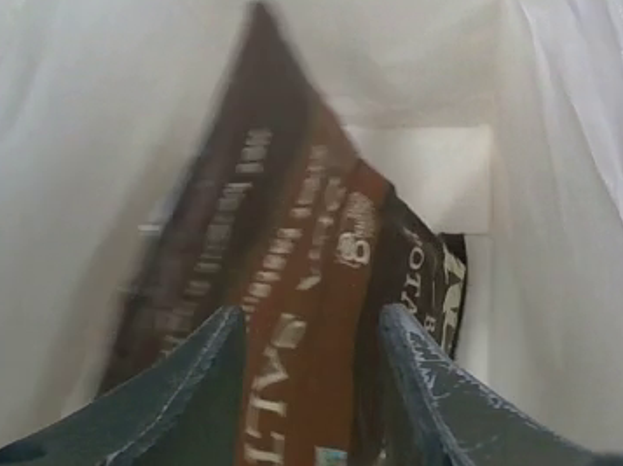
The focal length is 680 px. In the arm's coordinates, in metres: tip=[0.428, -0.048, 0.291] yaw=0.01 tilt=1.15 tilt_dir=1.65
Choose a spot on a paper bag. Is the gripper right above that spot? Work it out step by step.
Paper bag: pixel (44, 46)
Going straight down, the gripper lands at: (398, 387)
Offset right in the picture ~ -0.102 m
Offset up in the picture ~ 0.101 m
Picture right, in the arm's axes = (cos(yaw), sin(yaw)) = (cos(0.01), sin(0.01)) = (1.000, 0.010)
Picture up, in the arm's axes = (-sin(yaw), cos(yaw)) = (-0.010, 1.000)
Move = offset right * picture right + offset up * picture up = -0.102 * (1.000, 0.010) + 0.101 * (-0.010, 1.000) = (-0.103, 0.100) m
New position = tip + move = (0.428, -0.048) + (-0.103, 0.100) = (0.325, 0.052) m
Length of the move = sqrt((-0.103)**2 + 0.100**2) = 0.144 m
Lined up (within 0.02 m)? 0.144 >= 0.02, so no
